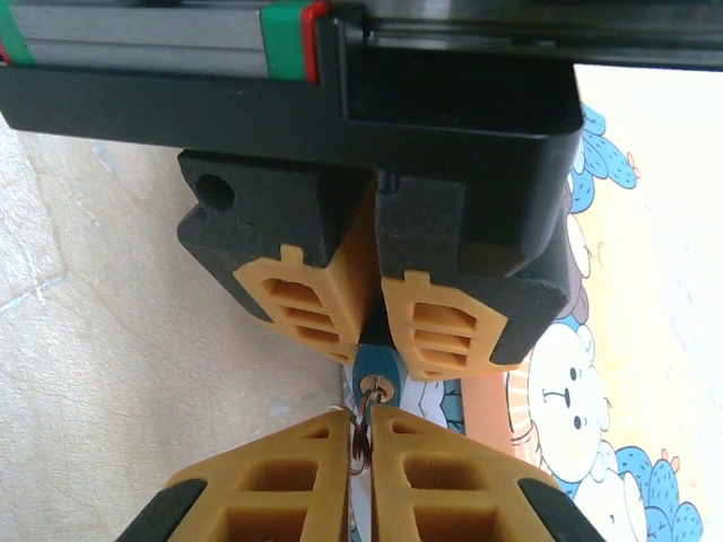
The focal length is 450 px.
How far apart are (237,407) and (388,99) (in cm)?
12.1

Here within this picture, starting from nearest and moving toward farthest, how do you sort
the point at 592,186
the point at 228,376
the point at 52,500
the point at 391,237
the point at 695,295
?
1. the point at 391,237
2. the point at 52,500
3. the point at 228,376
4. the point at 592,186
5. the point at 695,295

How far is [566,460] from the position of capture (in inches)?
4.80

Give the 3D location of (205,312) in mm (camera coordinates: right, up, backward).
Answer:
(-49, -14, -141)

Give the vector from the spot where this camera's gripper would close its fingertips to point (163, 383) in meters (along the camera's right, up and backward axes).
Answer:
(-0.058, 0.000, -0.035)

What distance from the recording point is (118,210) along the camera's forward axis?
13.0 cm

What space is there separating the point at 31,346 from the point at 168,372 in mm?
35

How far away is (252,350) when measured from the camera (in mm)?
148

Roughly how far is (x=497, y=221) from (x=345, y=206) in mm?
28

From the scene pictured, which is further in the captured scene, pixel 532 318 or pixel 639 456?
pixel 639 456

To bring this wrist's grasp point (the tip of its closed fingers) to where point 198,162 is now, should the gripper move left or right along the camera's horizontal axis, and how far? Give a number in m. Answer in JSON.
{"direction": "left", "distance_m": 0.022}

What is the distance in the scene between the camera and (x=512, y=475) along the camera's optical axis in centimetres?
6.5

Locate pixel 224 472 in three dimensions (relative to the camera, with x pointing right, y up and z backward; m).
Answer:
(-0.020, -0.031, -0.067)

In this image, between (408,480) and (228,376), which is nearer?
(408,480)

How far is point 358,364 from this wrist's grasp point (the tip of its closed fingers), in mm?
13

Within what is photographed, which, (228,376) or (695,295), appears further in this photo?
(695,295)

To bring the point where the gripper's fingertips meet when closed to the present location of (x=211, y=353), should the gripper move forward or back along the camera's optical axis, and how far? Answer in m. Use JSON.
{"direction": "forward", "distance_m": 0.046}

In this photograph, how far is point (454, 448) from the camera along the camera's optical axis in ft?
0.24

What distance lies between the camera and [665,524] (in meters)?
0.15

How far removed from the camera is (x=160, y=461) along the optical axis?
12.4cm

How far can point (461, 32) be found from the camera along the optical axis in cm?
4.2

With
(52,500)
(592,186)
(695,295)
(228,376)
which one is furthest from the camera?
(695,295)

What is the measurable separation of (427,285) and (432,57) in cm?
3.0

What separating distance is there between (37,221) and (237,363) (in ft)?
0.23

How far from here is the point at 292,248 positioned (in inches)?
2.62

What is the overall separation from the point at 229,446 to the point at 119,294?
5.7cm

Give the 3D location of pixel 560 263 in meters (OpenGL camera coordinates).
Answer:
(0.026, 0.001, -0.057)
